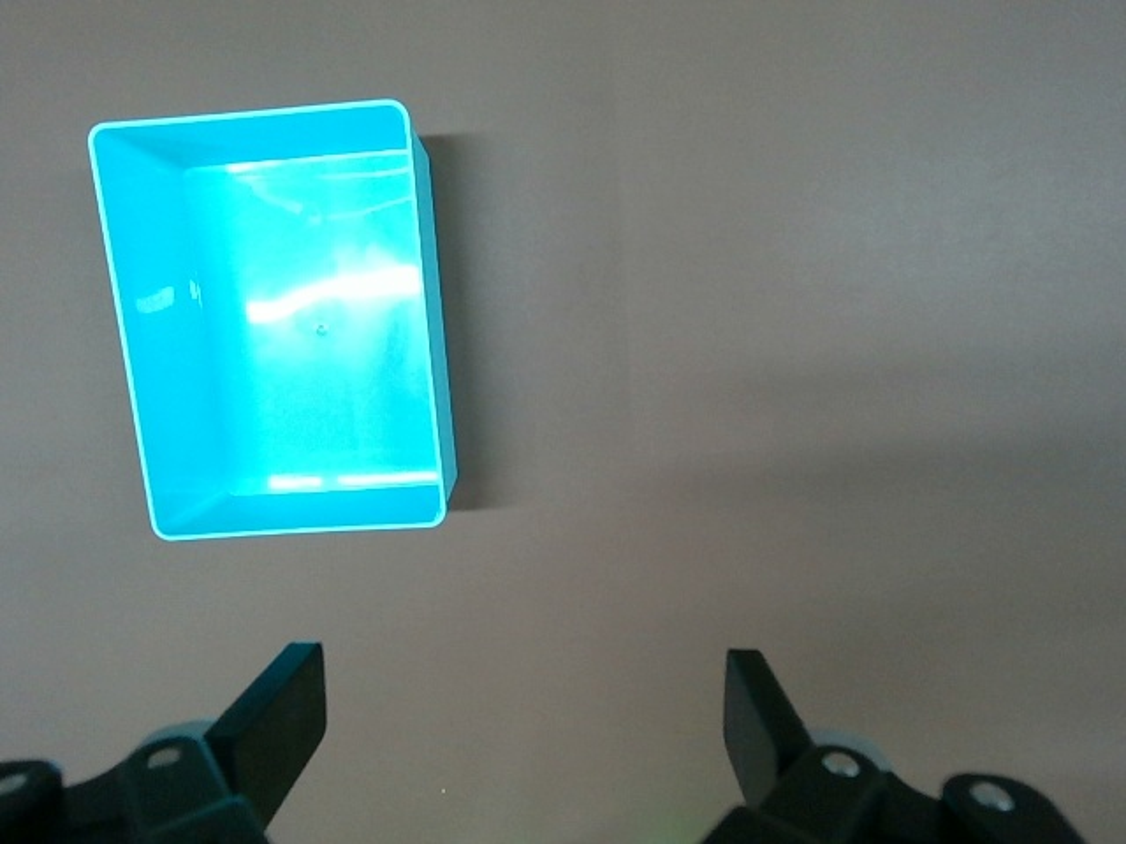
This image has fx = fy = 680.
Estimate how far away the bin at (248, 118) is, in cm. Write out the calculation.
Actual size ~ 32.6 cm
Edges: (254, 112), (294, 532)
Size in the image = sqrt((294 - 254)**2 + (532 - 112)**2) = 422 px
Depth = focal length * actual size / size in the image = 680 * 32.6 / 422 = 52.5 cm
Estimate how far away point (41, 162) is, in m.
0.598
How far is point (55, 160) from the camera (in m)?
0.597
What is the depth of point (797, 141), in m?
0.581
